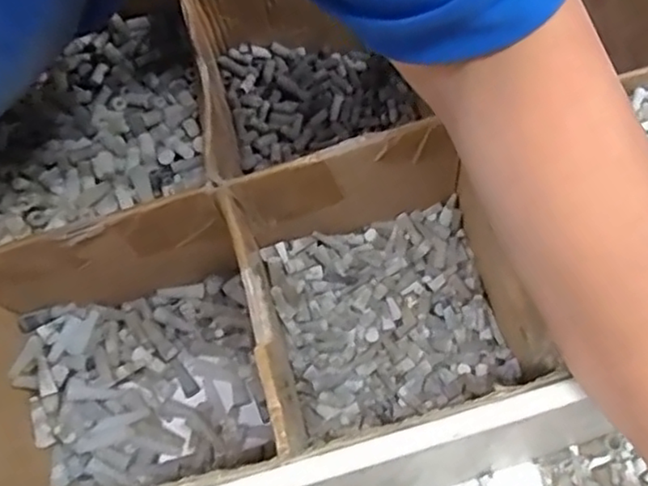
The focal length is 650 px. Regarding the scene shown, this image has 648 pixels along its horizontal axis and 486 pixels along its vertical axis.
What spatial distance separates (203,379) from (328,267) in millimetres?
96

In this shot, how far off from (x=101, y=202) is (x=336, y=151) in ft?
0.39

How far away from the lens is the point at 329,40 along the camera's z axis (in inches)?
16.72

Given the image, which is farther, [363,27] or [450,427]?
[450,427]

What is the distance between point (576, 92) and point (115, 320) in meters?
0.29

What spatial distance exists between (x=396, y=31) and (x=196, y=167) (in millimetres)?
149

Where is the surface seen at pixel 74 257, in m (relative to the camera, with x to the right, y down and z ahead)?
(-0.115, 0.006, 0.335)

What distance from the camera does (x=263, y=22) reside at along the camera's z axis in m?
0.40

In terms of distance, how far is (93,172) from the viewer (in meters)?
0.35

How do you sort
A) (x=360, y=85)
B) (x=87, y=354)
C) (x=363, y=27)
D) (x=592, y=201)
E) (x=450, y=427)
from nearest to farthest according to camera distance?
(x=592, y=201)
(x=363, y=27)
(x=450, y=427)
(x=87, y=354)
(x=360, y=85)

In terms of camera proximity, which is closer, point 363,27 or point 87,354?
point 363,27

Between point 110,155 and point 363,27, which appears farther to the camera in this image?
point 110,155

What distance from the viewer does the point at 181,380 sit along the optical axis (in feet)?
1.28

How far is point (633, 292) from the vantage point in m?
0.21

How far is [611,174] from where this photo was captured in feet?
0.68

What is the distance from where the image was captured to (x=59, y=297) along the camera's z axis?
0.37 m

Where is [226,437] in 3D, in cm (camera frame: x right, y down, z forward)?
(-4.9, 10.5, 37.3)

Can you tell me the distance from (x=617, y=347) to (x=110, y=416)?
0.907 ft

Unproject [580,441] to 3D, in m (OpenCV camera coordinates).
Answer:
(0.144, 0.111, 0.348)

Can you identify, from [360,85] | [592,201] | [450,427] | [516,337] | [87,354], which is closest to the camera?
[592,201]

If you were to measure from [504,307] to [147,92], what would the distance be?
0.23 m

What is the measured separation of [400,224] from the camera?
39.0cm

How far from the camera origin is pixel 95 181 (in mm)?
348
